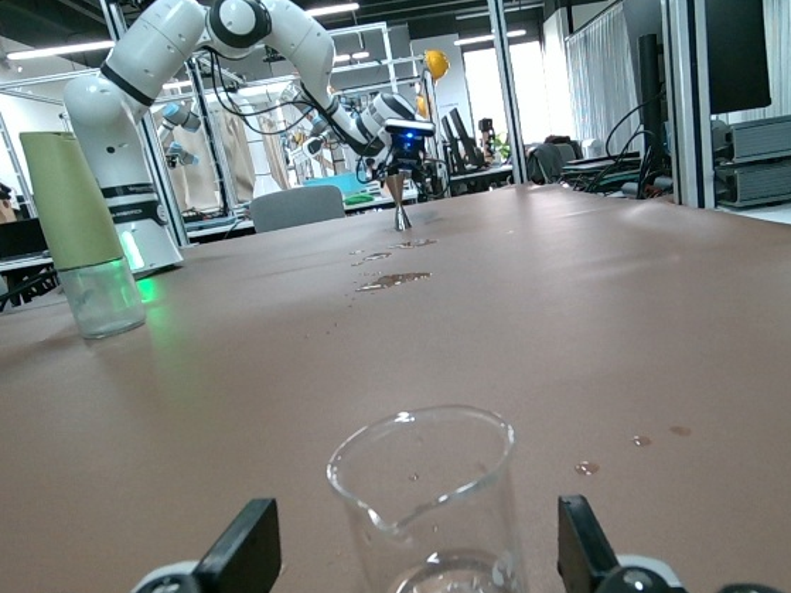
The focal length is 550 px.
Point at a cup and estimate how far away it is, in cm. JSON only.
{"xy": [419, 479], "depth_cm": 24.2}
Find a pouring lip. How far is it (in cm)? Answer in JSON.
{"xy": [411, 415], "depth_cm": 30.1}
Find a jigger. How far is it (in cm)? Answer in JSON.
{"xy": [394, 181], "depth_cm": 113.1}
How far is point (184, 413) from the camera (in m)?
0.363
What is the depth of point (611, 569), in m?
0.113
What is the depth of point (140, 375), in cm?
46.4
